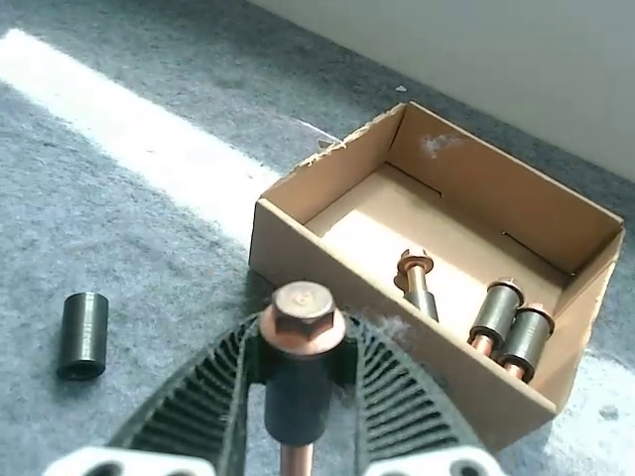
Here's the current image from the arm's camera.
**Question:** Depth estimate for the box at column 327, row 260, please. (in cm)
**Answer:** 20.0

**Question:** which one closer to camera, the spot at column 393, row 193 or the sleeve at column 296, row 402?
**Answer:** sleeve at column 296, row 402

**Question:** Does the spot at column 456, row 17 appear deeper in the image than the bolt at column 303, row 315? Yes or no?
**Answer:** Yes

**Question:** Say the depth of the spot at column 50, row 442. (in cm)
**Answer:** 17.0

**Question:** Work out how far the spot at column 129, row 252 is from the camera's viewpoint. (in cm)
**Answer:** 23.7

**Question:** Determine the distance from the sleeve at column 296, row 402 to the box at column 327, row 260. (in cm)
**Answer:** 9.2

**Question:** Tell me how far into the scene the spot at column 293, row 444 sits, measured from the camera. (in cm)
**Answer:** 12.5

